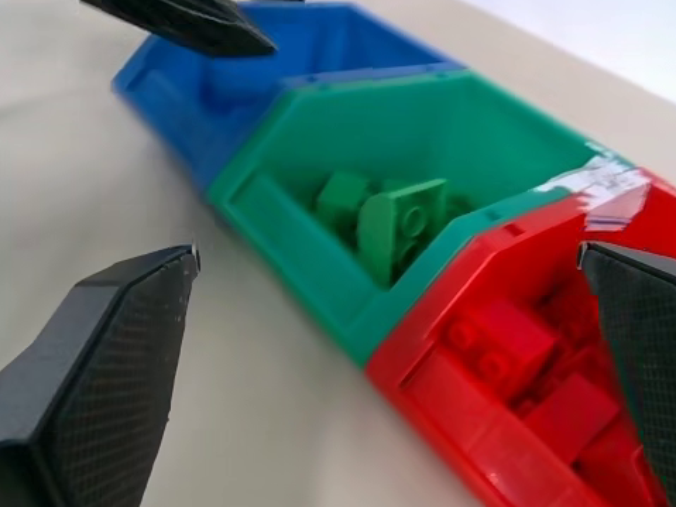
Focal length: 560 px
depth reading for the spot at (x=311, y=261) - 0.231 metres
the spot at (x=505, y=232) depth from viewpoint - 0.206 metres
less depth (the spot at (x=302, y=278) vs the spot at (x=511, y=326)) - the spot at (x=511, y=326)
